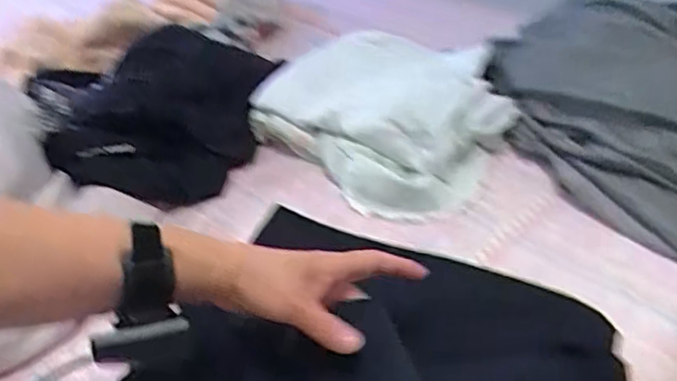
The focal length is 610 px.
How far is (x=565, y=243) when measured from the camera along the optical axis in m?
0.647

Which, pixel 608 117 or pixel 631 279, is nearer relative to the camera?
pixel 631 279

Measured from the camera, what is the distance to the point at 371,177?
679 millimetres

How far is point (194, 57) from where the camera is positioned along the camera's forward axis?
76.1cm

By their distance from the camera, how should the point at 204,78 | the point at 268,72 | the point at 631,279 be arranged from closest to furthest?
the point at 631,279, the point at 204,78, the point at 268,72

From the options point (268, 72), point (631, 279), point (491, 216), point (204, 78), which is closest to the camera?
point (631, 279)

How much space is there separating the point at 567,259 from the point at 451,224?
122mm

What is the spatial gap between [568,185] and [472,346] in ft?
0.827

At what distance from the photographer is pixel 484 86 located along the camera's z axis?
0.714 m

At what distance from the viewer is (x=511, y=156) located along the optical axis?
72.1 centimetres

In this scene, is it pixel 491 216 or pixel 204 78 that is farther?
pixel 204 78

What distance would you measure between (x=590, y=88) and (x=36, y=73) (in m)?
0.673

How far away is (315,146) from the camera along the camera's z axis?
2.380 ft

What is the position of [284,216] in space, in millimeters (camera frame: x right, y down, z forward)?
(-59, 29, 669)

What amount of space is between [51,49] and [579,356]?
0.755 m

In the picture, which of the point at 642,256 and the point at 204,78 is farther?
the point at 204,78

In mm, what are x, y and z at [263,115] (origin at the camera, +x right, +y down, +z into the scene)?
(-91, -91, 735)

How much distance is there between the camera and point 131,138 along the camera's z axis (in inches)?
27.00

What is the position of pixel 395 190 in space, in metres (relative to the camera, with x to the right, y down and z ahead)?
(0.062, 0.000, 0.663)

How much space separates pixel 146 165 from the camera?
69.0 centimetres

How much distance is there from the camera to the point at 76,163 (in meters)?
0.664

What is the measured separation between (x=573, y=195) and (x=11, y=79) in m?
0.649

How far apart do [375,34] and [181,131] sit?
0.910 feet
